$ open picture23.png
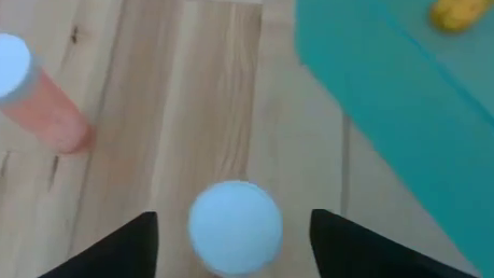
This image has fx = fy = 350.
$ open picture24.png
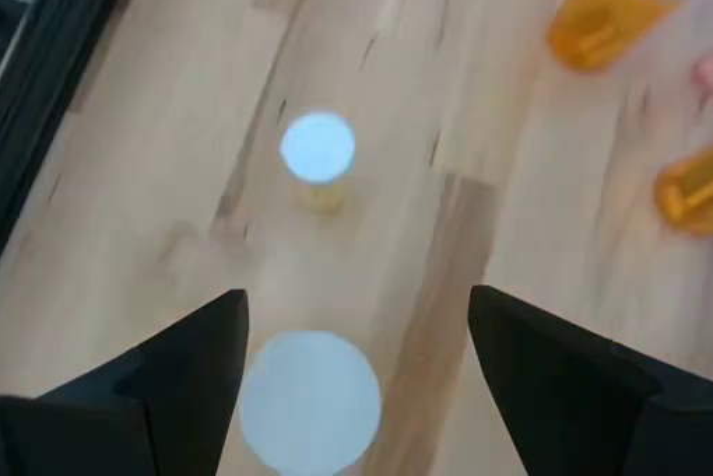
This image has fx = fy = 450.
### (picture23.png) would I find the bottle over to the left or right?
left

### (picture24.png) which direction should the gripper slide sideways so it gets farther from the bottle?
left

